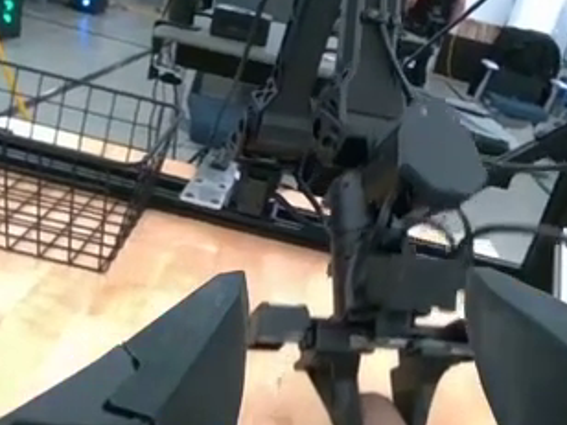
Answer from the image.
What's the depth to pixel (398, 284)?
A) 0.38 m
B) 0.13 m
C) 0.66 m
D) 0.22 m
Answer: A
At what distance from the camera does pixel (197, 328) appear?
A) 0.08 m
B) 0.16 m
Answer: A
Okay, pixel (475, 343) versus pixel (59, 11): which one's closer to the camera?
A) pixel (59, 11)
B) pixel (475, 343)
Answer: B
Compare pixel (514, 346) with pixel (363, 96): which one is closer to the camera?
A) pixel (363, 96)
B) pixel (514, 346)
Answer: B
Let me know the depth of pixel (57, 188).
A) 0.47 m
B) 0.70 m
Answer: B
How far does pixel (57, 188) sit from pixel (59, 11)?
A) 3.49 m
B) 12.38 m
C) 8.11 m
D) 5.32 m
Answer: D
